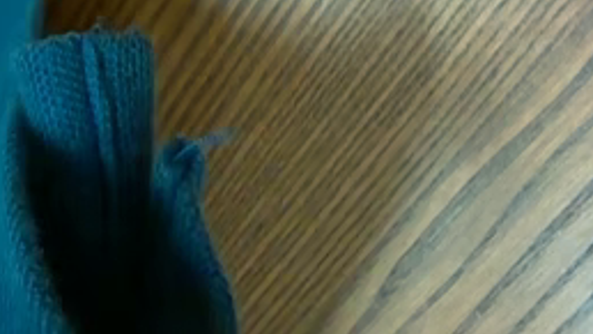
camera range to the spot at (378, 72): 220 mm
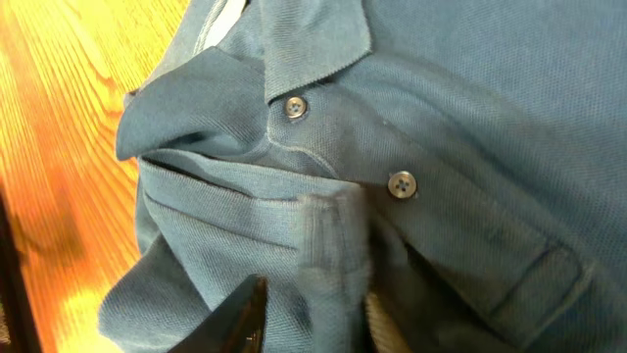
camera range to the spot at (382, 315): 68 mm
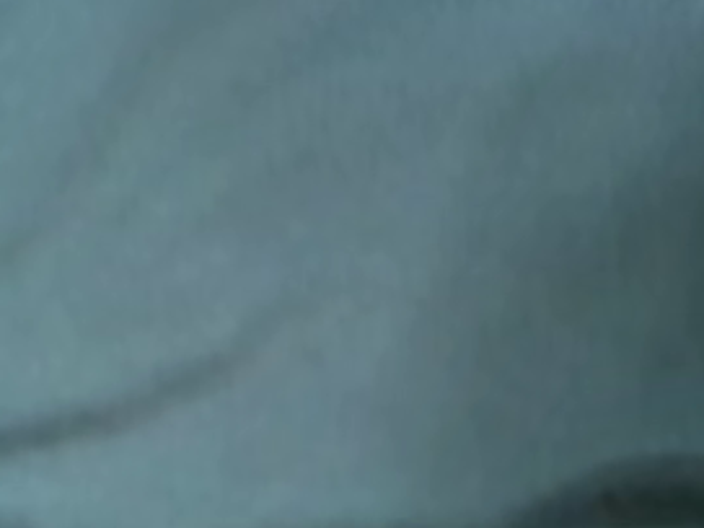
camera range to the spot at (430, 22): 224 mm
